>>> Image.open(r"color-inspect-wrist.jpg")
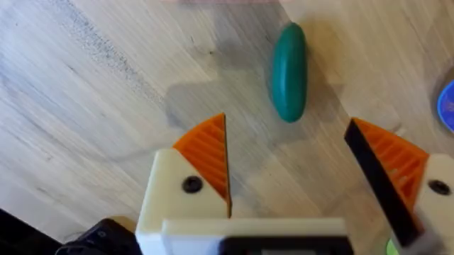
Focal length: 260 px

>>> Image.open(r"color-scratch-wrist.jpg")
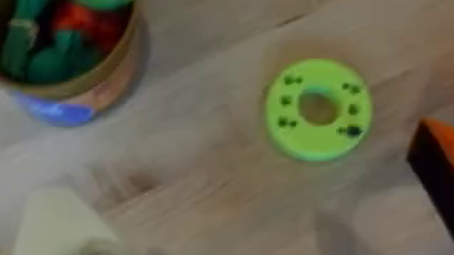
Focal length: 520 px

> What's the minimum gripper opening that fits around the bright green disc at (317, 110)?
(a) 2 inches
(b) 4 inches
(b) 4 inches
